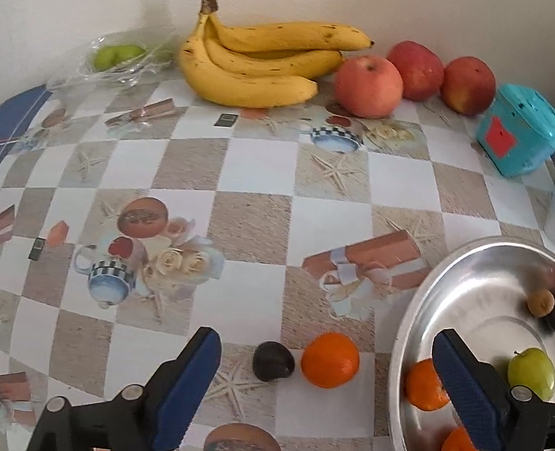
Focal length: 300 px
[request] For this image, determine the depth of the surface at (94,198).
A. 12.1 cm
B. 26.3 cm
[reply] B.
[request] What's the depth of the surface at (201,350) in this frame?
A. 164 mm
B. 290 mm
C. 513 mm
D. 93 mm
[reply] D.
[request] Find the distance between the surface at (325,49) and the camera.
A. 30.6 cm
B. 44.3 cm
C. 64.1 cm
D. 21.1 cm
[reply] A.
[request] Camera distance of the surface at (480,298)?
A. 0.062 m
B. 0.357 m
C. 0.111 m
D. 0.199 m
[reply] D.
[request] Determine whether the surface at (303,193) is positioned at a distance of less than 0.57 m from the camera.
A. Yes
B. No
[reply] A.
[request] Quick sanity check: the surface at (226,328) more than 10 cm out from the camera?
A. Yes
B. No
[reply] A.
